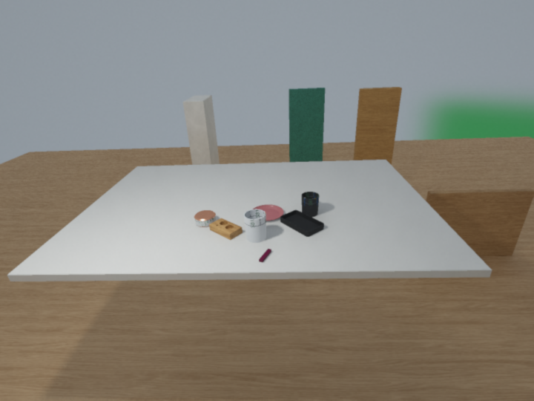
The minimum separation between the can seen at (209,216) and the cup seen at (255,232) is 0.162 m.
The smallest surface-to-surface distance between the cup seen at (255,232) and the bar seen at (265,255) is 0.060 m.
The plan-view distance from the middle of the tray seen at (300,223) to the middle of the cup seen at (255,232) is 0.188 m.
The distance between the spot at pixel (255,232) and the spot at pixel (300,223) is 0.207 m.
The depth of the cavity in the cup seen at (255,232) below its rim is 0.094 m.
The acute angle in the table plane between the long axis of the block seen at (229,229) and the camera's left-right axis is 41°.
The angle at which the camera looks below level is 26°.
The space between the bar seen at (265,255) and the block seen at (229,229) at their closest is 0.151 m.
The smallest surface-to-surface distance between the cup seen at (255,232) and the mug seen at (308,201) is 0.199 m.
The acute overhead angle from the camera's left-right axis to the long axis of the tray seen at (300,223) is 51°.
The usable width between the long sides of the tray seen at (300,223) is 0.084 m.
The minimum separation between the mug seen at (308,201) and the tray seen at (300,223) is 0.011 m.
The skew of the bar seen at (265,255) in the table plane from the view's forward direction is 28°.
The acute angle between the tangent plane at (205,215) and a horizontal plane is 2°.
